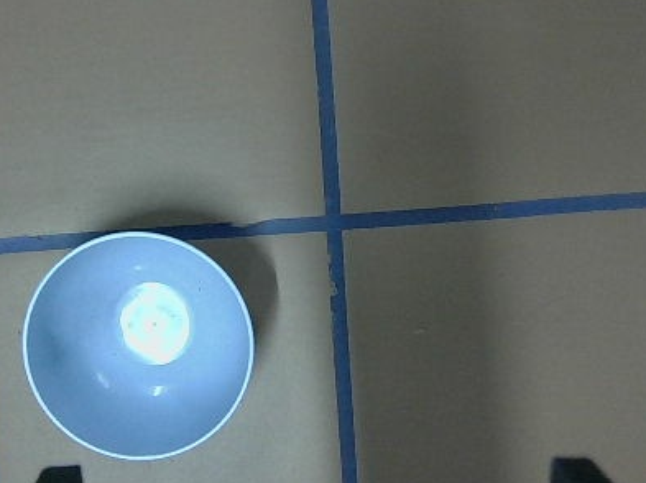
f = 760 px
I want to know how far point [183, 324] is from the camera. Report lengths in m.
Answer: 0.486 meters
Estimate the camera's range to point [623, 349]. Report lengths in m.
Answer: 0.506 meters
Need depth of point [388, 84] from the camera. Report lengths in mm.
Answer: 474 millimeters
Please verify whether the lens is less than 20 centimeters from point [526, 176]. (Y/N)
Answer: N
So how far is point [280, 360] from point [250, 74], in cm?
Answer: 18.4 centimeters
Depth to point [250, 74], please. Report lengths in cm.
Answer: 47.0 centimeters
